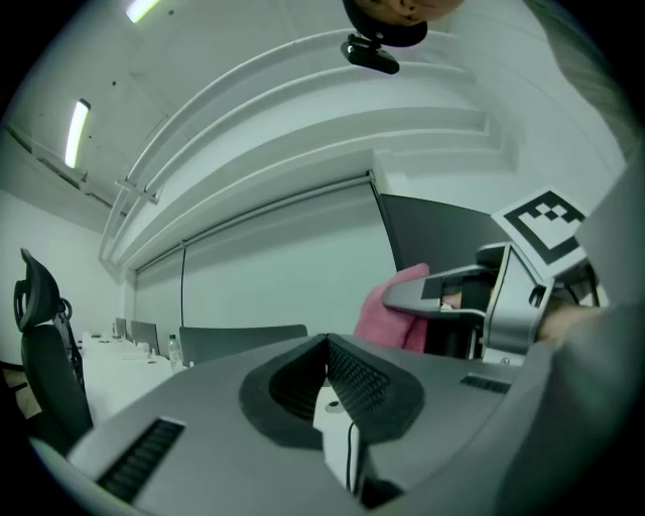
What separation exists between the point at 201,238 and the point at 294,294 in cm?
104.1

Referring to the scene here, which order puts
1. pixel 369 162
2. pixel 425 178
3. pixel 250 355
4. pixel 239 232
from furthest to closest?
pixel 239 232, pixel 369 162, pixel 425 178, pixel 250 355

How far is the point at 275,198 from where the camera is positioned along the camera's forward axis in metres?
0.96

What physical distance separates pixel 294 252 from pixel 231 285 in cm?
52.1

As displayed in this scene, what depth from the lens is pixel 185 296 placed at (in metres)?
1.05

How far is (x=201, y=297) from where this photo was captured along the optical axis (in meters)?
1.00

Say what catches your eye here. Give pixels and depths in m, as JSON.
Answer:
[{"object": "cloth", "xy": [396, 316], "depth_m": 0.144}]

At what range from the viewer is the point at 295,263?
0.86 meters

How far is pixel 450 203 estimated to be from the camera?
0.56 m

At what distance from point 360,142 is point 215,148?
864 mm

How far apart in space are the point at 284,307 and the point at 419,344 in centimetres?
78.3

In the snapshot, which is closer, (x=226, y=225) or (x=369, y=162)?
(x=369, y=162)

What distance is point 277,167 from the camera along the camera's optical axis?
796mm

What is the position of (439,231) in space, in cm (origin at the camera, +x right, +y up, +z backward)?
(19.5, 4.7, -21.7)

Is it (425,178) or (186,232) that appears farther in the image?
(186,232)

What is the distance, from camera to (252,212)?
1006 millimetres

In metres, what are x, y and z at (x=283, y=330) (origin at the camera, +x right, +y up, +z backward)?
(-0.148, -0.266, -0.529)

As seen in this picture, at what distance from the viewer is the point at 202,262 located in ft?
3.53
